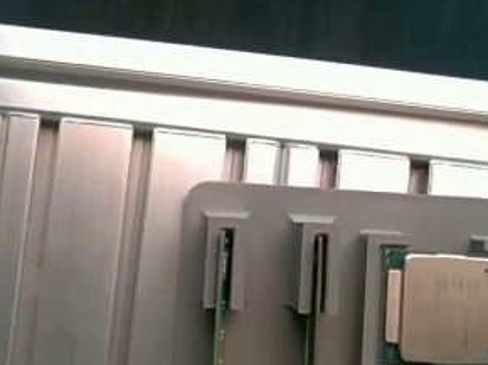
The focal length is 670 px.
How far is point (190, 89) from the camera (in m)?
0.290
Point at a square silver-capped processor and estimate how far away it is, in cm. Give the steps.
Position in the image: (450, 291)
Edges: (446, 363), (451, 255)
Apparent span = √((451 − 446)² + (363 − 255)²) = 108 px
Real span ≈ 4.2 cm
Depth = focal length × real span ÷ apparent span = 670 × 4.2 ÷ 108 = 26.1 cm
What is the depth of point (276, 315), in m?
0.274
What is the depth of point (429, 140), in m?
0.288
